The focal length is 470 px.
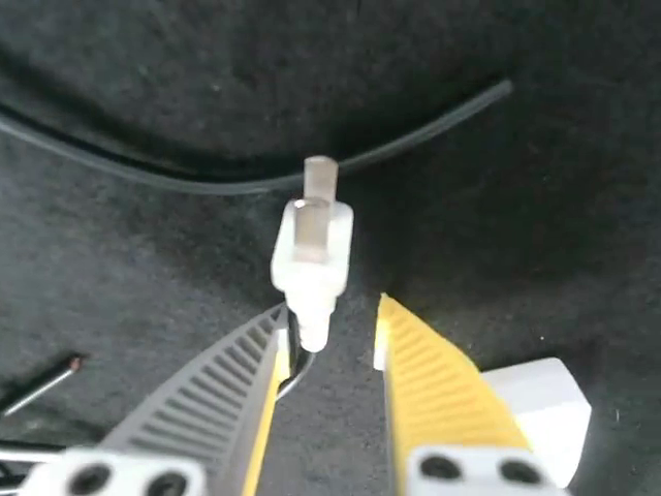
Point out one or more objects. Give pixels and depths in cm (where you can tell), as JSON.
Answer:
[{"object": "black cable", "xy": [207, 185]}, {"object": "thin wire", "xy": [41, 379]}, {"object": "white block", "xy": [542, 403], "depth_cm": 13.3}, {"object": "white two-prong plug", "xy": [312, 248]}, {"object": "black cloth", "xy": [537, 207], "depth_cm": 11.2}]

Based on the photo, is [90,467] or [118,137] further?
[118,137]

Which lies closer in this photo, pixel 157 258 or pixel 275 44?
pixel 275 44

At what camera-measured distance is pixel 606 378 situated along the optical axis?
0.154 m

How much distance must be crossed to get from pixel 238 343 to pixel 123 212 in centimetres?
3.8

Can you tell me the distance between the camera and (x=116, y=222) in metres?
0.102

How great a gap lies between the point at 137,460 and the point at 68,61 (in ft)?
0.223

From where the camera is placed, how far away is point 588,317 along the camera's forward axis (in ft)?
0.447

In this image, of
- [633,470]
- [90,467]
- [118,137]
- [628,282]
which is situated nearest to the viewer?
[90,467]

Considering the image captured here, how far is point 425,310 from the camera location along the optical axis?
0.420 feet

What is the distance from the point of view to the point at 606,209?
0.115 m

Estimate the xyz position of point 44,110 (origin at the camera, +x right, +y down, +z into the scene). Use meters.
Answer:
(-0.051, -0.024, 0.087)

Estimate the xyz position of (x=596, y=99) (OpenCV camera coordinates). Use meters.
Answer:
(0.058, -0.030, 0.099)

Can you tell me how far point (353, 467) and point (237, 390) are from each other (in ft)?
0.311

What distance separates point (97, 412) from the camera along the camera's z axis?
136 millimetres

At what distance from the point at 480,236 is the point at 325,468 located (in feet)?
0.336

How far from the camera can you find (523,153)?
10.4cm

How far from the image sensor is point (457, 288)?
0.408ft
